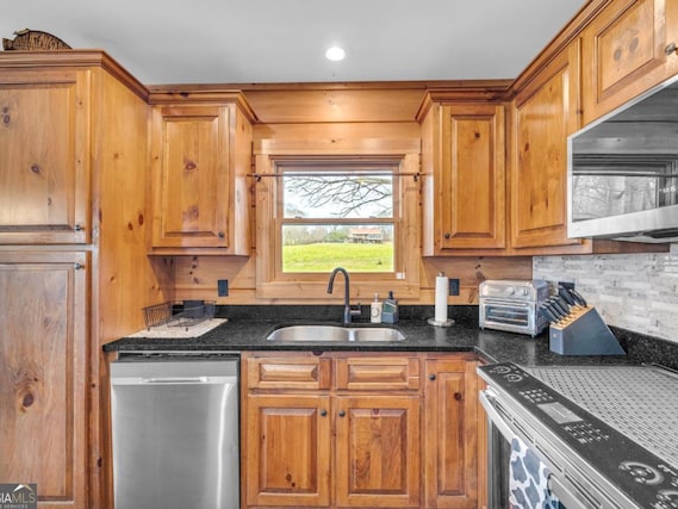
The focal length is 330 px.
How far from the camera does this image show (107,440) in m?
1.63

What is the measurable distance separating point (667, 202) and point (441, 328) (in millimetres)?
1323

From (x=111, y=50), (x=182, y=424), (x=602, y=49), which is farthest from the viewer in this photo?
(x=111, y=50)

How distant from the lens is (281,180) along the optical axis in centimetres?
234

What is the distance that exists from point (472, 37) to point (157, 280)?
2.33m

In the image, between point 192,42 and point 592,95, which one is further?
point 192,42

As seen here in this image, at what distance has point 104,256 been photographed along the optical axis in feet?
5.32

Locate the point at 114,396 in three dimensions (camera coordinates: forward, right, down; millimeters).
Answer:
(1610, -1083, 686)

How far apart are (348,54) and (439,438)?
7.07 ft

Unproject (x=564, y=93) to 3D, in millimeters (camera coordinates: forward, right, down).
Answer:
(1468, 1007, -719)

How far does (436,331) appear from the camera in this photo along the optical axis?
1909 millimetres

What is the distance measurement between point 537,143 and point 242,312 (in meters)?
2.01

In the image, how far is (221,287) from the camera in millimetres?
2285

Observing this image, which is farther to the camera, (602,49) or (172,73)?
(172,73)

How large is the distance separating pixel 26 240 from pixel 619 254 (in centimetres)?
275

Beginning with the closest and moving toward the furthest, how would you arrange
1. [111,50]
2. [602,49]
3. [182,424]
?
[602,49] < [182,424] < [111,50]

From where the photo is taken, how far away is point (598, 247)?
132 centimetres

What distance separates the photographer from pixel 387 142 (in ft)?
7.38

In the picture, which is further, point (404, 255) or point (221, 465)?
point (404, 255)

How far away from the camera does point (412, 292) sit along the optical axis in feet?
7.31

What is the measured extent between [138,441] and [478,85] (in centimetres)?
286

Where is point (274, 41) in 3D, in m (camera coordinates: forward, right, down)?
(1.83, -0.36, -1.18)

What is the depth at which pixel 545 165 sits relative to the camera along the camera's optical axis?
5.22ft
